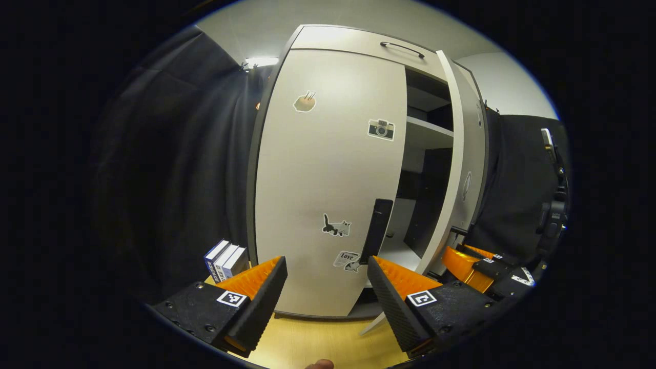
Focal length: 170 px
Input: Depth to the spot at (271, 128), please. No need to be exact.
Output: About 25 centimeters
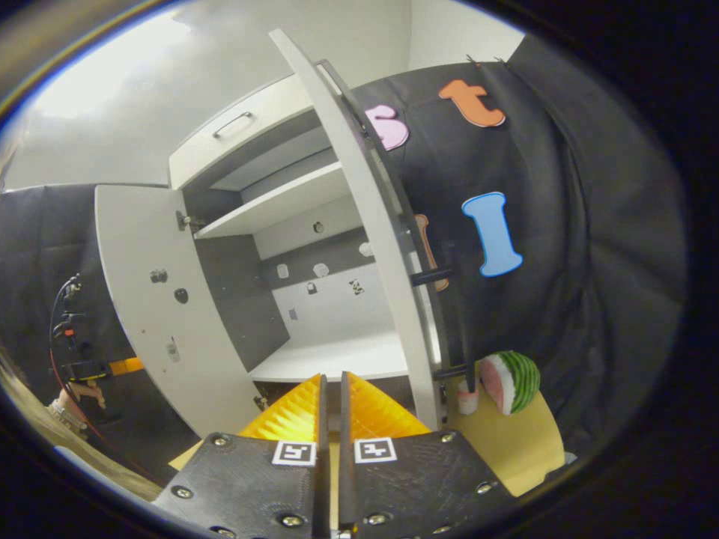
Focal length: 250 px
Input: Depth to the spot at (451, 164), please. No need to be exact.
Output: About 44 centimeters
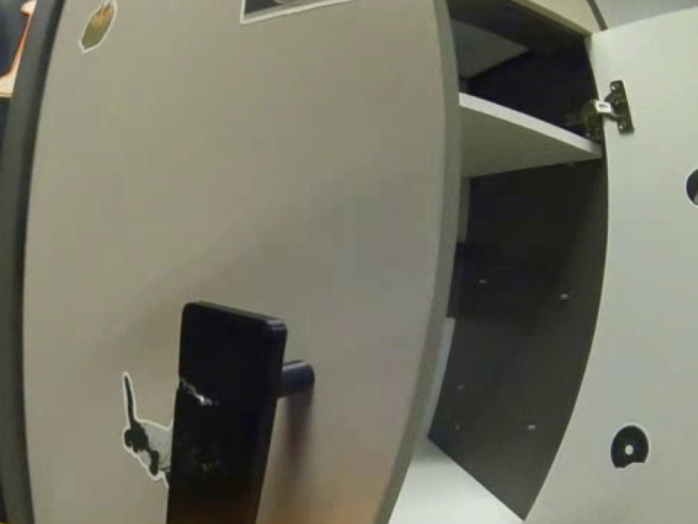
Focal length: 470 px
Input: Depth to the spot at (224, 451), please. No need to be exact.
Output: About 9 centimeters
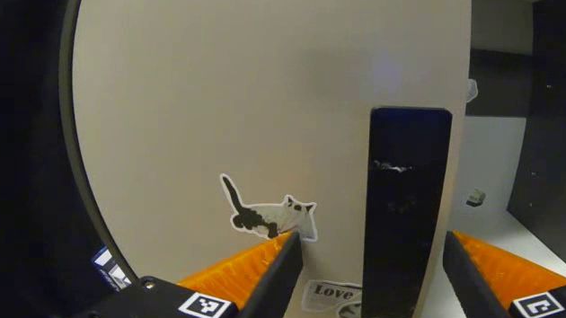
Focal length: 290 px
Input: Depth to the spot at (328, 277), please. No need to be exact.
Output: About 17 centimeters
